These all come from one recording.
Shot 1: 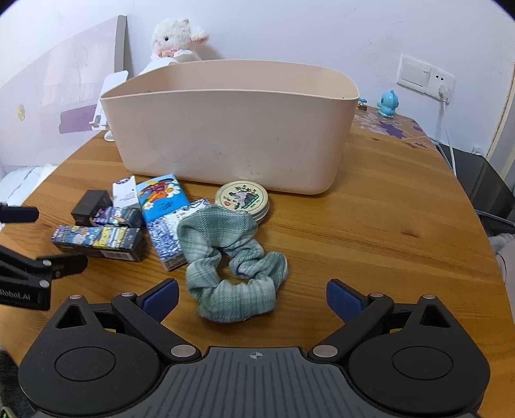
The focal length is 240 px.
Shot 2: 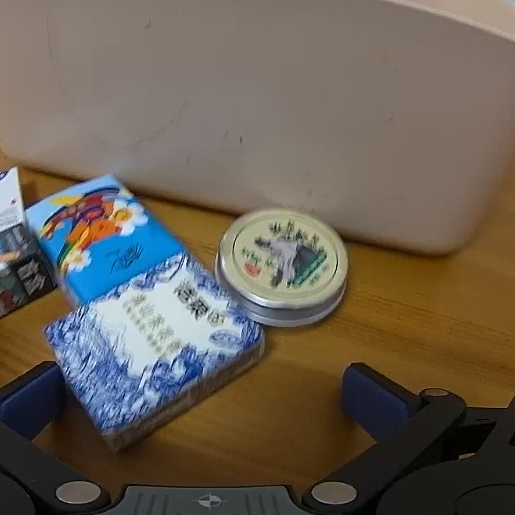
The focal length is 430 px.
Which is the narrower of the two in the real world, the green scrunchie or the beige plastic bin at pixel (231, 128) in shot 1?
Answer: green scrunchie
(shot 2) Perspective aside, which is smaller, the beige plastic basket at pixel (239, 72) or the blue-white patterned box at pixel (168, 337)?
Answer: blue-white patterned box
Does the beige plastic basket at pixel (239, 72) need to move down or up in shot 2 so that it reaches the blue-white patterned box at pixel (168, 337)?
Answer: down
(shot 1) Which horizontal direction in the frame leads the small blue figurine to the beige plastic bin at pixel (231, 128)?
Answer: left
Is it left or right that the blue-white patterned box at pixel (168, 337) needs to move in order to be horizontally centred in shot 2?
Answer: right
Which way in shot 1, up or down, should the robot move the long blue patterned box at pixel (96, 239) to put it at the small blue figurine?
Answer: up
